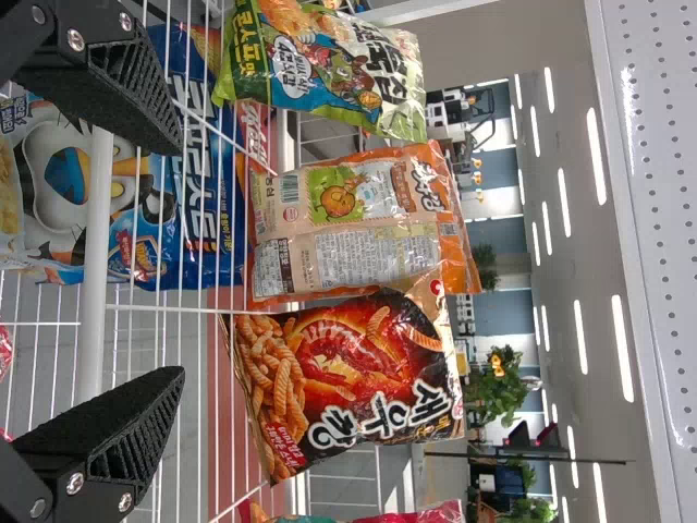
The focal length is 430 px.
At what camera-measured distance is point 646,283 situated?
0.38 meters

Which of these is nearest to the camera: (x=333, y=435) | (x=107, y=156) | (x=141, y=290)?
(x=107, y=156)

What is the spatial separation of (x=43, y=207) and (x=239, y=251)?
19.1 centimetres

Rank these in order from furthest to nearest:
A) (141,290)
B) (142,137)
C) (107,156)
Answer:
(141,290) → (107,156) → (142,137)

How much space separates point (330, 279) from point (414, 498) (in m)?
5.77

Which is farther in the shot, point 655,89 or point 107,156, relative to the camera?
point 655,89

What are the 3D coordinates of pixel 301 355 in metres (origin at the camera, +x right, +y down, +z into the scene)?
(-0.045, 0.084, 0.372)

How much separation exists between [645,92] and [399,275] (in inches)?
11.37

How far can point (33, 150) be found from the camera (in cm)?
41.5

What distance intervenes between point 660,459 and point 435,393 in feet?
0.63

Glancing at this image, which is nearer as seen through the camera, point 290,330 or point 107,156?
point 107,156

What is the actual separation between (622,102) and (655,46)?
64mm

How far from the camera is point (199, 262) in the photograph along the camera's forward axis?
1.426 feet

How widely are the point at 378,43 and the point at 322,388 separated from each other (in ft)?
1.17

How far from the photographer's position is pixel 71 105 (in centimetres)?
12.2

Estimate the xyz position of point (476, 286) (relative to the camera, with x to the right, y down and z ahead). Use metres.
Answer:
(0.118, 0.026, 0.412)

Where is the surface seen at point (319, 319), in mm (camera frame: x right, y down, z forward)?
(-30, 54, 381)

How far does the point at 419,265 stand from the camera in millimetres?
402

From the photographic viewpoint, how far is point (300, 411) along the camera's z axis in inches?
14.61

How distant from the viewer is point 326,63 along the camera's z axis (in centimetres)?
41.2

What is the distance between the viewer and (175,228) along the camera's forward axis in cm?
42.5

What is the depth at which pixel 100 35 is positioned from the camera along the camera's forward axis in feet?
0.35

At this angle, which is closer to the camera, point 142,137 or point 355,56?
point 142,137
